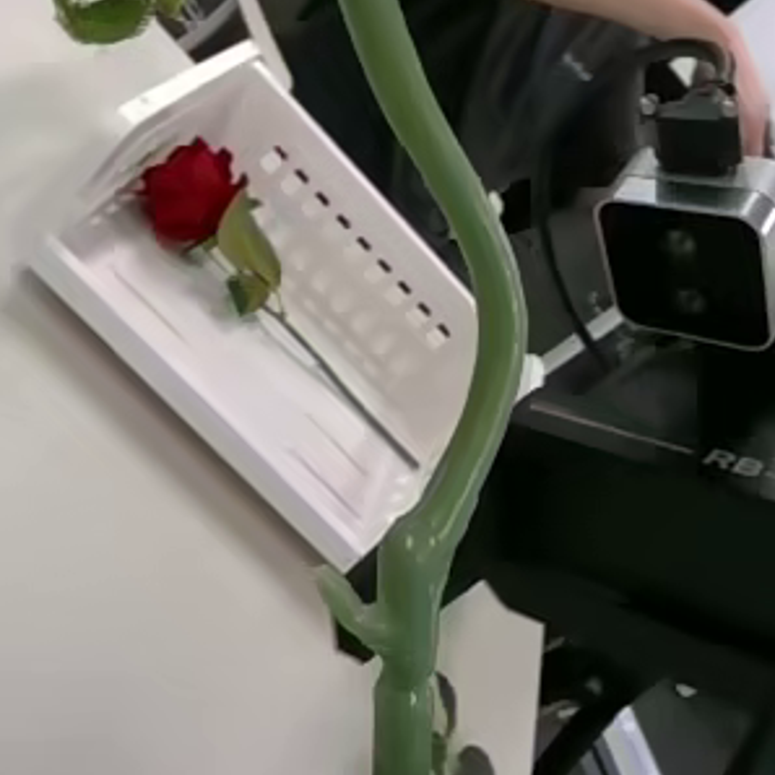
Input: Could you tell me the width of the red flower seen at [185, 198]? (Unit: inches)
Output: About 2.7 inches across.
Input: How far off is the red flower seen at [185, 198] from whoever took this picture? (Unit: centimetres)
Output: Depth: 71.7 centimetres.
